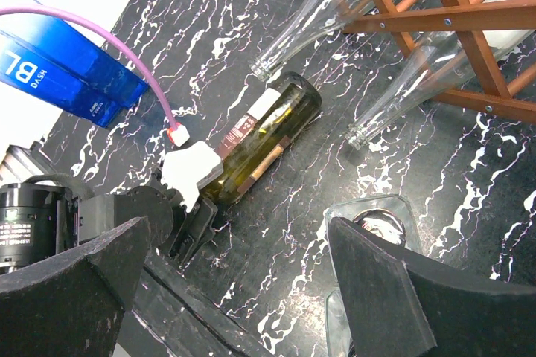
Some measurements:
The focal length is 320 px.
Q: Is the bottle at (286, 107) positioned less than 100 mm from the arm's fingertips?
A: No.
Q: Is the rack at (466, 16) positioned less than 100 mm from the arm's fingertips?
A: No.
